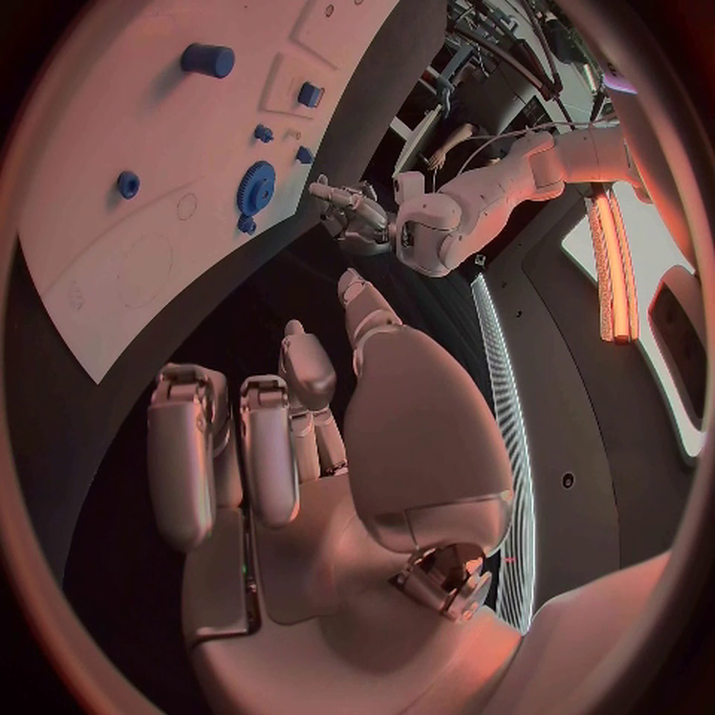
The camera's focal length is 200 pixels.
Depth reading at point (209, 297)?
A. 26 centimeters
B. 41 centimeters
C. 16 centimeters
A. 26 centimeters
Which one is closer to the lens, point (237, 250) or point (511, 310), in this image?
A. point (511, 310)
B. point (237, 250)
B. point (237, 250)
Work out how far point (204, 200) is from the camera's viewpoint.
A. 14 centimeters
B. 26 centimeters
C. 46 centimeters
A. 14 centimeters
